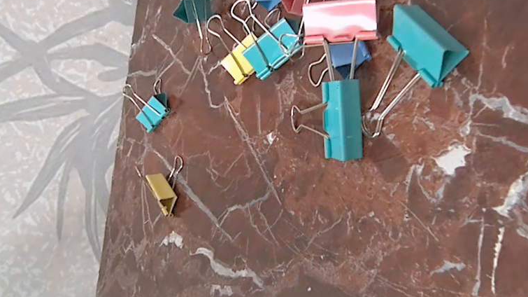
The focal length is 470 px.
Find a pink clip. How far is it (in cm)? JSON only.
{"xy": [342, 19], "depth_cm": 32.3}
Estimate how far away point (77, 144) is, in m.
0.734
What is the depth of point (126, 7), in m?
0.773
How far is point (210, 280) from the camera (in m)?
0.454
